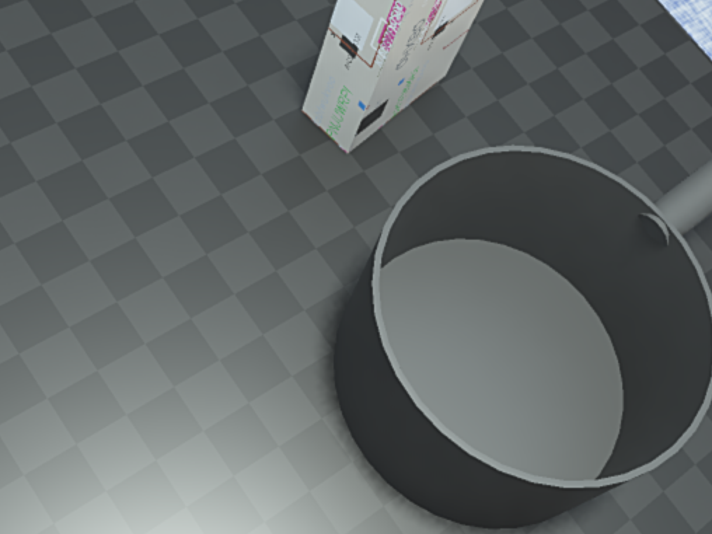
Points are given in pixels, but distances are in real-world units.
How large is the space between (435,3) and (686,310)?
0.197 m

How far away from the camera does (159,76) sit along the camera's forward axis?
59.2 centimetres

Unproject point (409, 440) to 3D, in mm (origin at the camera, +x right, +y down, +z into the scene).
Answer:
(24, 78, 465)

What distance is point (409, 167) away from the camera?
0.604 m

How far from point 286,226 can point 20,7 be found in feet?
0.647

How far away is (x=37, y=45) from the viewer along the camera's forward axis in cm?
58.3

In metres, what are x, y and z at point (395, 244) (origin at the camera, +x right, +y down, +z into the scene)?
(0.021, -0.012, 0.546)

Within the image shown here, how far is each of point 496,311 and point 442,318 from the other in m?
0.033

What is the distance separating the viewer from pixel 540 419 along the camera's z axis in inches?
21.60

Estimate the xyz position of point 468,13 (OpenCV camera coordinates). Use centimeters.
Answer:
(6.2, -14.1, 57.3)

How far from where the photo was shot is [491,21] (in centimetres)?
66.8

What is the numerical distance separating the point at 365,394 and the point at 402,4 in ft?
0.601

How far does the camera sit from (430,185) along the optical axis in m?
0.502

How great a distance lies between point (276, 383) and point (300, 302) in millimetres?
48

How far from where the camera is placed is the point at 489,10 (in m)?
0.672

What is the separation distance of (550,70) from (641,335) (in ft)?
0.650

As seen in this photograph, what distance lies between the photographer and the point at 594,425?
0.555 meters

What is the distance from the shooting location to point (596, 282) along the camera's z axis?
57.3 cm
